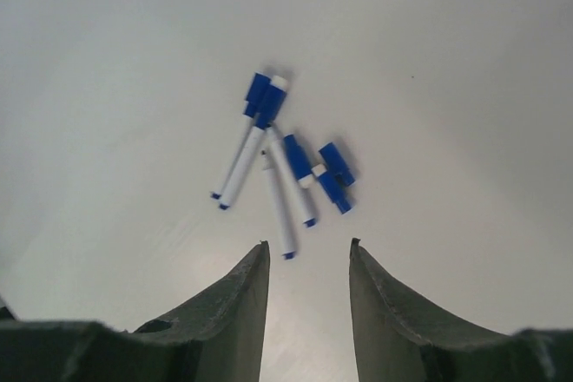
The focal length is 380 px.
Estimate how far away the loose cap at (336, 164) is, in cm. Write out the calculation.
Actual span ≈ 3.4 cm
Endpoints: (325, 146), (349, 185)
Apparent span = √((349 − 325)² + (185 − 146)²) = 46 px
Distance from the camera = focal length × actual span ÷ apparent span = 380 × 3.4 ÷ 46 = 28.1 cm
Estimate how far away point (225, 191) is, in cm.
29.9
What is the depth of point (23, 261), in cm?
36.3
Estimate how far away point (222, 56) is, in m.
0.305
